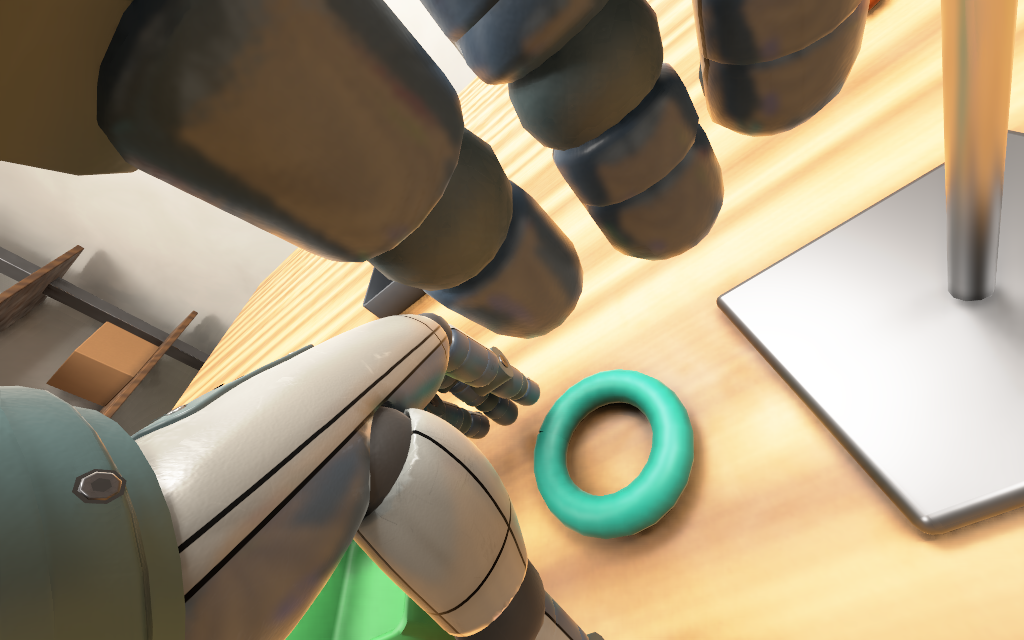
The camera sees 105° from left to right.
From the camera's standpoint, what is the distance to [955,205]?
10.7 centimetres

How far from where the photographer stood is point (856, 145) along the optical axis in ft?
0.653

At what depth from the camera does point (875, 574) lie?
111 mm

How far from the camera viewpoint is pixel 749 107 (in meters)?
0.039

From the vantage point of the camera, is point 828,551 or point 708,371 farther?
point 708,371

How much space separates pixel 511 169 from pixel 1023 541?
1.603 ft

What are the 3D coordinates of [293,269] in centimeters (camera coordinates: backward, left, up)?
(-119.8, 65.7, 15.2)

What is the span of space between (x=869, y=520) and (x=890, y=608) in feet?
0.071

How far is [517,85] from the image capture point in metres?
0.035

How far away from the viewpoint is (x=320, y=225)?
0.077ft

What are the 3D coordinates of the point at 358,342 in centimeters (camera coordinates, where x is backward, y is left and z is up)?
(-9.3, 3.6, -0.5)

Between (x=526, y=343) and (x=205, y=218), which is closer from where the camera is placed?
(x=526, y=343)

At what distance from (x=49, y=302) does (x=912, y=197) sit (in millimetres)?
3034

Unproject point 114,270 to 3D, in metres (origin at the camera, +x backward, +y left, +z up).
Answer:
(-1.966, 1.960, 0.244)

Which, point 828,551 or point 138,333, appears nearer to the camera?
point 828,551

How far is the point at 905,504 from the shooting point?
0.110 meters

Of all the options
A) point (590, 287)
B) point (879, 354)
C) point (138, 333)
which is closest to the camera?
point (879, 354)

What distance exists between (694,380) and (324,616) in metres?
0.232

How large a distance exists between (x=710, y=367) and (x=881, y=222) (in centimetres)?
8.7

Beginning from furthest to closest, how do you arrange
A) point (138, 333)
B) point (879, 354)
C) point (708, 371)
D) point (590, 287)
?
point (138, 333), point (590, 287), point (708, 371), point (879, 354)

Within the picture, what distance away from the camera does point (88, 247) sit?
74.13 inches

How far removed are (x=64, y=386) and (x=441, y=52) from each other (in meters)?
2.162

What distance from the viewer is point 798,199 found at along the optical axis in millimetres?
202
